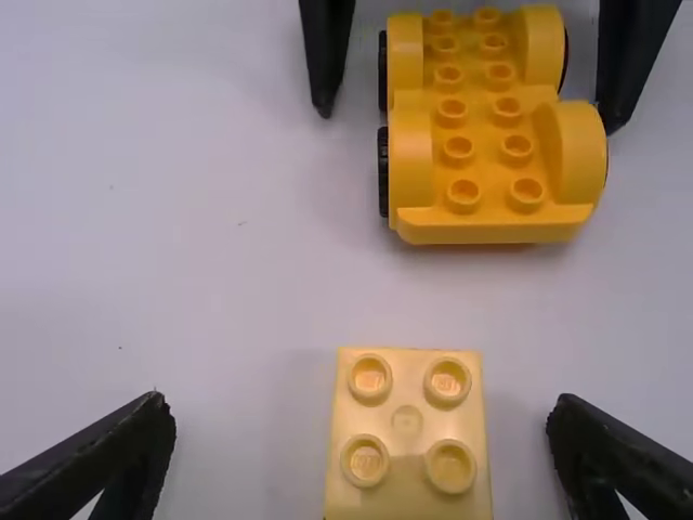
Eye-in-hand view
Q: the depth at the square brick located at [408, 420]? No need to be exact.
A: 9 cm
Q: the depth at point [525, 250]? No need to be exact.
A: 13 cm
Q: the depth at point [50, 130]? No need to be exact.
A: 17 cm
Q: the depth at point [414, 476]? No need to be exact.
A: 8 cm
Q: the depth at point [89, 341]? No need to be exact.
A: 12 cm
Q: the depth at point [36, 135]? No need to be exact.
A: 17 cm
